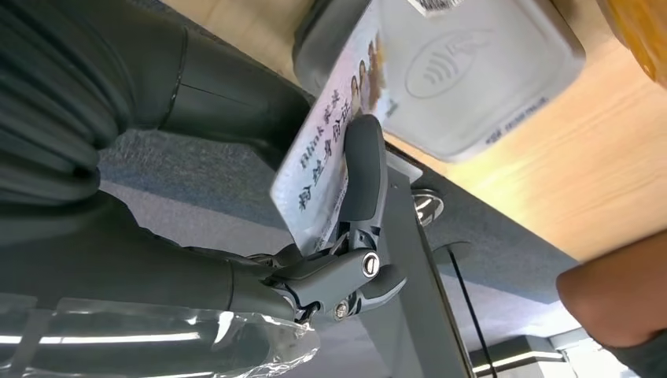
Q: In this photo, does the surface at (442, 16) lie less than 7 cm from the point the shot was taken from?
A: no
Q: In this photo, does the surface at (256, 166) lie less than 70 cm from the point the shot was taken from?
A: no
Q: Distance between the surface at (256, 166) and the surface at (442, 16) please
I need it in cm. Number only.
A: 107.4
